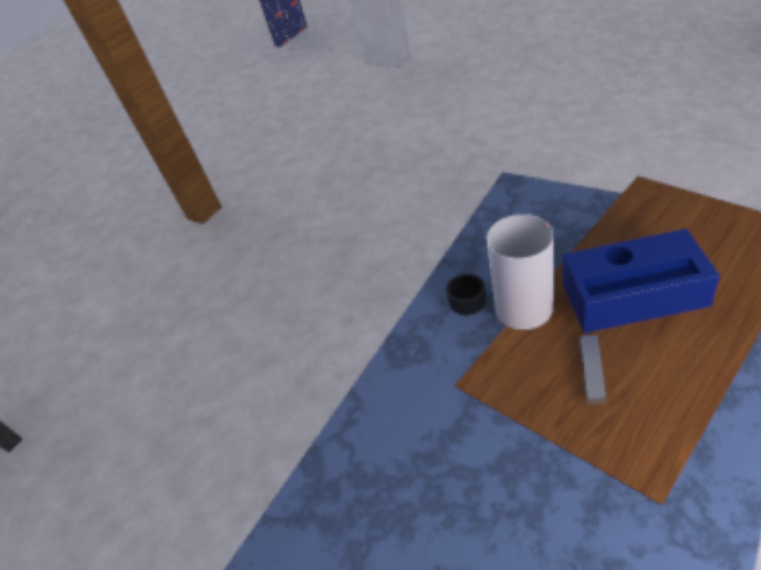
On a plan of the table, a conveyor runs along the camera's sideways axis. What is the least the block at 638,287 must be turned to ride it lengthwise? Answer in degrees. 5
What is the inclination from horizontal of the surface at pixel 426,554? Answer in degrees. 0
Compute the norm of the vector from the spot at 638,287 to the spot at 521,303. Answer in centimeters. 15.2
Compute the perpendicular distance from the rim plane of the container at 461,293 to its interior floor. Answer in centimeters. 2.5
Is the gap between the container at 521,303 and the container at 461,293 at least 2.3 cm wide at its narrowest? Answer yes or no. no
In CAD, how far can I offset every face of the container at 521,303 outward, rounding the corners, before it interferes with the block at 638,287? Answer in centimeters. 2.5
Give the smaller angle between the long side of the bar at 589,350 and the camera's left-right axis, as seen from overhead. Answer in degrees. 82
